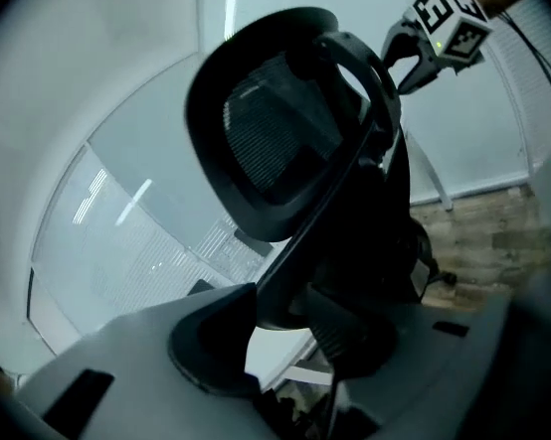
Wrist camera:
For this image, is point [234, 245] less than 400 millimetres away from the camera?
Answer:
no
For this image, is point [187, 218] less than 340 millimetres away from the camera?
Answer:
no
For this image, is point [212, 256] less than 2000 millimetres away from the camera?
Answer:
yes
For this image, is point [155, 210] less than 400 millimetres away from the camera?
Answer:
no
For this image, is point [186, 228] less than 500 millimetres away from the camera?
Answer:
no
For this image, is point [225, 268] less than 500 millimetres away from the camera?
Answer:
no
